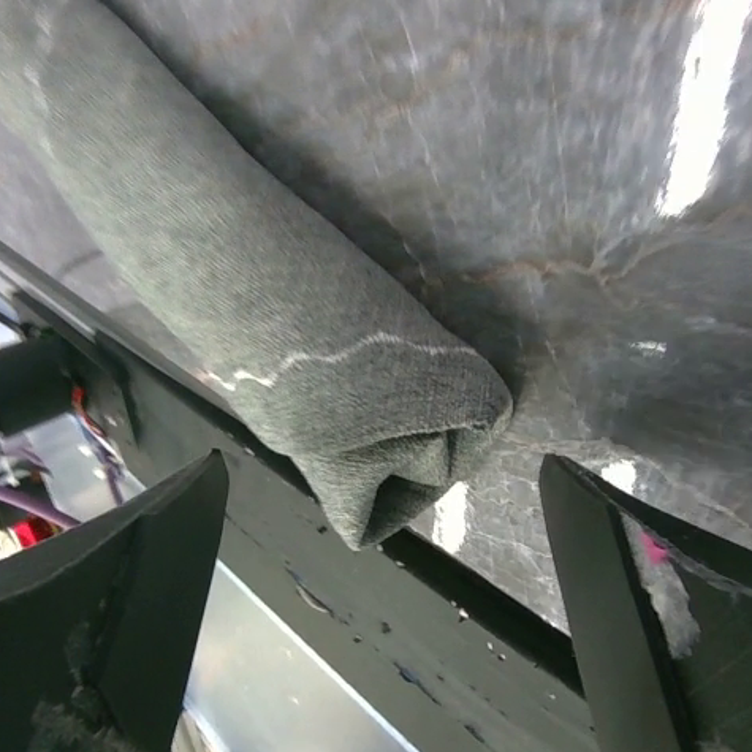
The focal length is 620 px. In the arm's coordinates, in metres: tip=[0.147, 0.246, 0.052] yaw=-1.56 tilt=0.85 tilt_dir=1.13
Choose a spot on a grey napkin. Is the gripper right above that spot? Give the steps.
Grey napkin: at (336, 368)
Where the gripper would land: (386, 466)
Offset right in the picture ≈ -0.013 m
Offset up in the picture ≈ 0.023 m
Picture right, in the arm's axes = (cos(yaw), sin(yaw)) = (cos(-1.56), sin(-1.56)) = (0.011, -1.000)
Picture up, in the arm's axes = (-sin(yaw), cos(yaw)) = (1.000, 0.011)
Move = offset right × picture right + offset up × picture up = -0.013 × (0.011, -1.000) + 0.023 × (1.000, 0.011) = (0.023, 0.013) m
Goal = tip + move = (0.147, 0.246) + (0.023, 0.013) = (0.170, 0.259) m
Distance to move = √(0.023² + 0.013²) = 0.026 m
Lined up (within 0.02 m)? 0.026 ≥ 0.02, so no
